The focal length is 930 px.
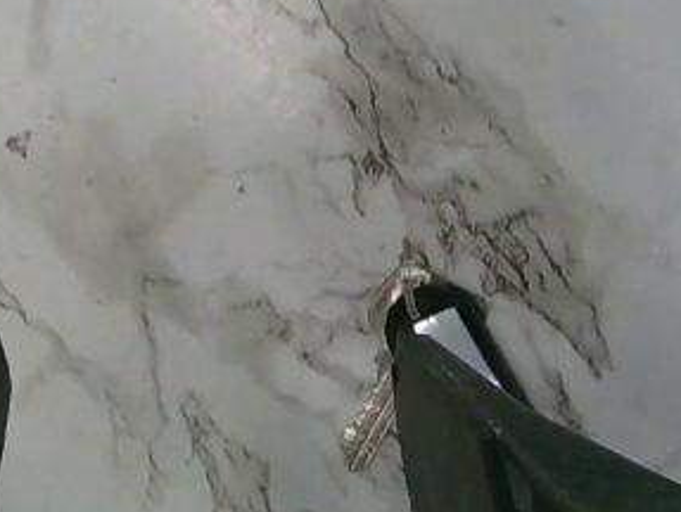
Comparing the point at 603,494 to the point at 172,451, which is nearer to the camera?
the point at 603,494

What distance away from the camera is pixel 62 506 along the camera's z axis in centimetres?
25.5

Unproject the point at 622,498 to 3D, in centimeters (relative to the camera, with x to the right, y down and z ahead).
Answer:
(2.5, 2.1, 8.6)

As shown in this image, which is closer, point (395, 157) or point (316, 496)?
point (395, 157)

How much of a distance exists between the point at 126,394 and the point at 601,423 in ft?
0.384

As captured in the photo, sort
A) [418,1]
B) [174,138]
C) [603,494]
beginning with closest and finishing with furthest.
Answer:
[603,494]
[418,1]
[174,138]

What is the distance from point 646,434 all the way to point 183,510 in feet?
0.380

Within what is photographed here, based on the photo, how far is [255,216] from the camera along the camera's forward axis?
0.223 metres

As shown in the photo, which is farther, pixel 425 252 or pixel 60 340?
pixel 60 340

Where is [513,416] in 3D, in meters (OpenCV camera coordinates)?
(0.019, 0.018, 0.110)

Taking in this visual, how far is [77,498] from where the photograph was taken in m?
0.253

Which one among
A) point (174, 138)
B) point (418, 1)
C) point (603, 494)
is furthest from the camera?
point (174, 138)

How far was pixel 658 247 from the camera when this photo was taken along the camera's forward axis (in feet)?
0.651

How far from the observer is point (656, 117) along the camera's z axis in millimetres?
194

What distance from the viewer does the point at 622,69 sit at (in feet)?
0.637

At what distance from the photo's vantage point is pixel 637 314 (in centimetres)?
20.2

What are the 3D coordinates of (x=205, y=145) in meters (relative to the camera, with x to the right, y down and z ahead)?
(-0.033, -0.027, 0.223)

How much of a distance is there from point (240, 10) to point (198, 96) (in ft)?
0.075

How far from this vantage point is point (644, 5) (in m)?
0.191

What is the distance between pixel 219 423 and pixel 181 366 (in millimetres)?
17

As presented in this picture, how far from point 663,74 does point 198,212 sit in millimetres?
108

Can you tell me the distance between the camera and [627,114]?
196 millimetres
